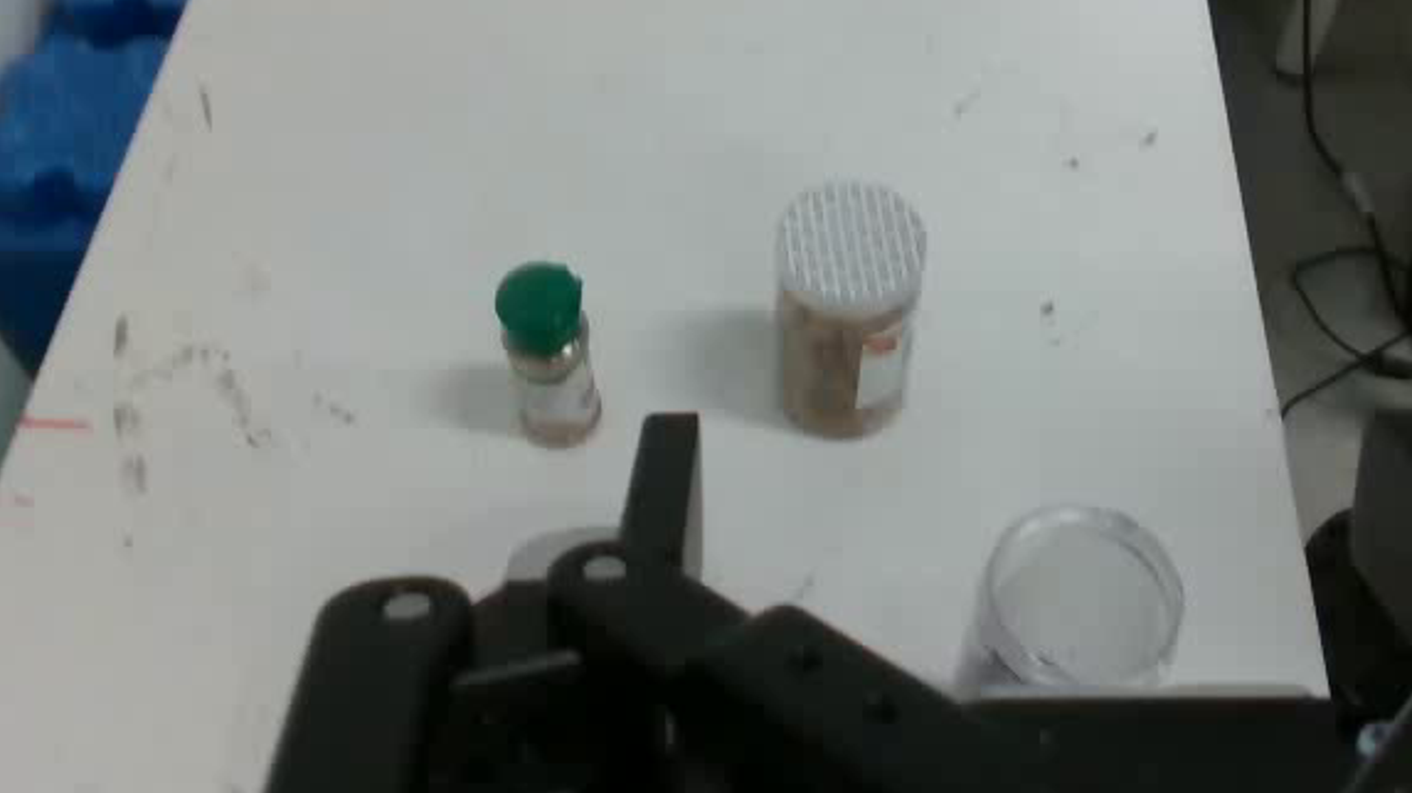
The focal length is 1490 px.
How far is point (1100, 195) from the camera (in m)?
0.786
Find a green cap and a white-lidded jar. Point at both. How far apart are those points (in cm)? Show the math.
Green cap: pixel (540, 291), depth ≈ 62.5 cm
White-lidded jar: pixel (851, 240), depth ≈ 61.9 cm
Gap across the image ≈ 13.2 cm
Depth gap = 62.5 - 61.9 = 0.6 cm
Distance = √(gap across the image² + depth gap²) = √(13.2² + 0.6²) = 13.2 cm
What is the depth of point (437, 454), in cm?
69.5
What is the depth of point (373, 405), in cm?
71.1
